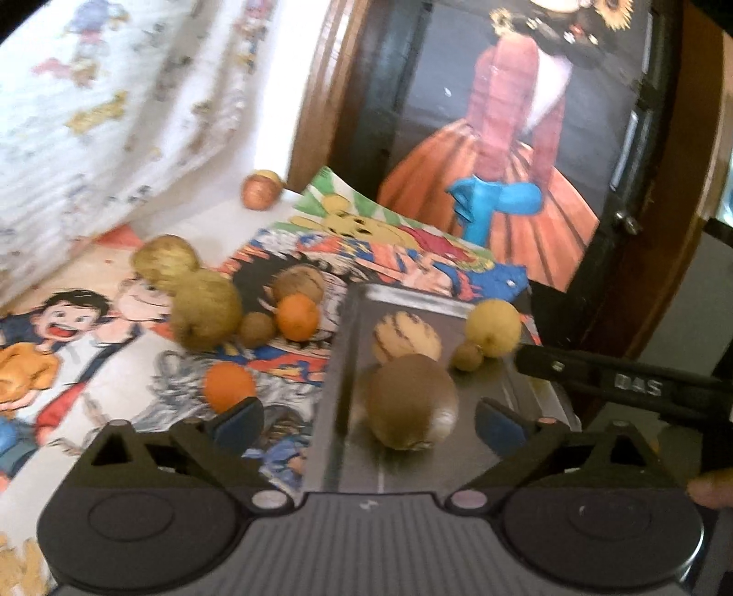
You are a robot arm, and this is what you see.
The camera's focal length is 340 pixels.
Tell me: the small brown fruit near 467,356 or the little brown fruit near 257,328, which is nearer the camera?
the little brown fruit
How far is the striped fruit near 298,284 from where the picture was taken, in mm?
about 279 mm
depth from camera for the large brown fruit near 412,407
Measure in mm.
about 187 mm
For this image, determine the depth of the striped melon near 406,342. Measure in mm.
about 236 mm
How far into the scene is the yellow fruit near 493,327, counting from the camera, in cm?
about 28.9 cm
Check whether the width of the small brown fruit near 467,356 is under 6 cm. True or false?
true
